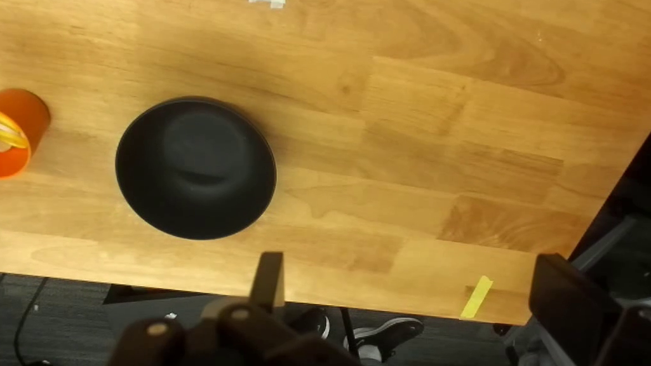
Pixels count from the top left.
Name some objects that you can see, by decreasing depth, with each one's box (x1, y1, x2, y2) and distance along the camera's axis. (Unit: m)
black shoe: [354, 317, 424, 362]; 1.827 m
yellow tape strip: [460, 276, 493, 318]; 0.732 m
black bowl: [116, 97, 276, 240]; 0.567 m

